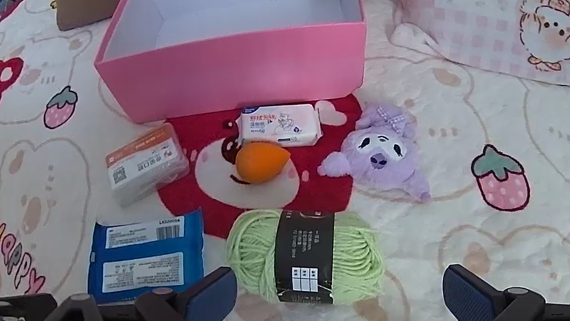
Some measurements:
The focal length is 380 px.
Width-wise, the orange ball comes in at 5 centimetres.
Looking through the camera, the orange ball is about 35 centimetres away.
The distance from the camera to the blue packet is 29 centimetres.
